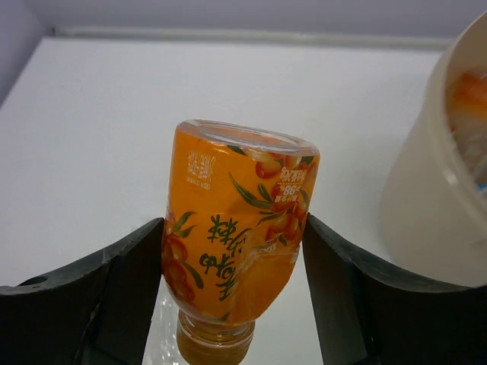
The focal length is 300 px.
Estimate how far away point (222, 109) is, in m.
0.545
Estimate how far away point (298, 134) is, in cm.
49.6
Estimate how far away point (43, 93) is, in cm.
65.6
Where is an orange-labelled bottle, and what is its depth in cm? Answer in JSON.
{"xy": [237, 236], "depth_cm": 11.0}
